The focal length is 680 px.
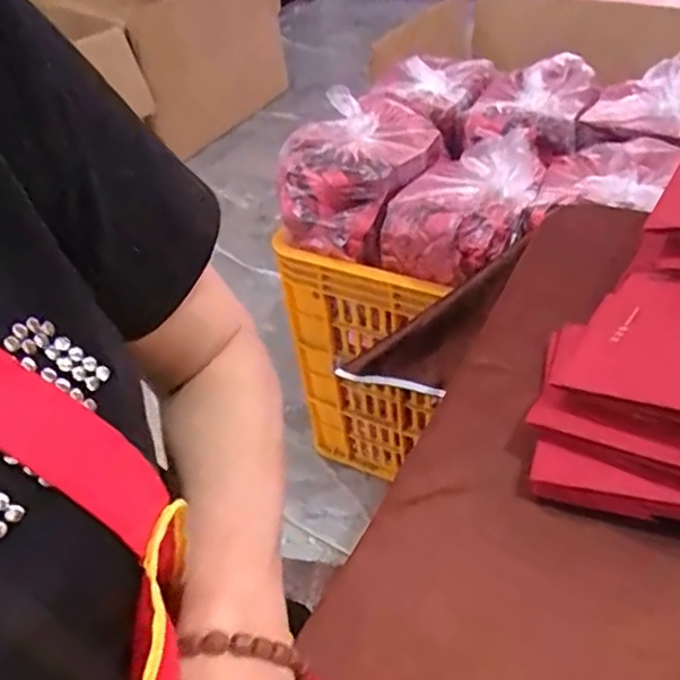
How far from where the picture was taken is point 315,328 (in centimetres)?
91.6

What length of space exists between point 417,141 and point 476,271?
0.235 meters

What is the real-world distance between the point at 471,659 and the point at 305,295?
22.65 inches

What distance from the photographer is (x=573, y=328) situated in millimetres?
523

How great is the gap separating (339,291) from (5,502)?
2.199ft

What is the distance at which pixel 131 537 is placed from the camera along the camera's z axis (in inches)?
8.41

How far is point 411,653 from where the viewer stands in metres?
0.361

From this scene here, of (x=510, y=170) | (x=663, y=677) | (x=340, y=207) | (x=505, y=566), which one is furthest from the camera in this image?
(x=340, y=207)

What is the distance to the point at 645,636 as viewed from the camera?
35.1 cm

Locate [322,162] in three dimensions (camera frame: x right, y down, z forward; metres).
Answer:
(-0.020, -0.205, 0.785)

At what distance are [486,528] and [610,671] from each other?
0.316 feet

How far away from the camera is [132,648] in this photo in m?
0.210

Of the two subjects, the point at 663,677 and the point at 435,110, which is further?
the point at 435,110

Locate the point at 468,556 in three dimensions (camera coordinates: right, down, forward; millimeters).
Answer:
(74, 125, 393)

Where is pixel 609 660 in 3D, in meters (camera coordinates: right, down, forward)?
(0.137, 0.163, 0.347)

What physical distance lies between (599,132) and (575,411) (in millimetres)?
556

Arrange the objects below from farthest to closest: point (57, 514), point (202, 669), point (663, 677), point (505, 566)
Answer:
point (505, 566) → point (663, 677) → point (202, 669) → point (57, 514)

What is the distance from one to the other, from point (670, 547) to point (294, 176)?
0.567 meters

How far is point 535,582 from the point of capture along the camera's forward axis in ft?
1.244

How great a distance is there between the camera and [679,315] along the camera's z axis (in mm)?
481

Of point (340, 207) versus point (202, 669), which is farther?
point (340, 207)

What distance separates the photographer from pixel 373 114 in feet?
2.746

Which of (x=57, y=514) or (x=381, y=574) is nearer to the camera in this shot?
(x=57, y=514)
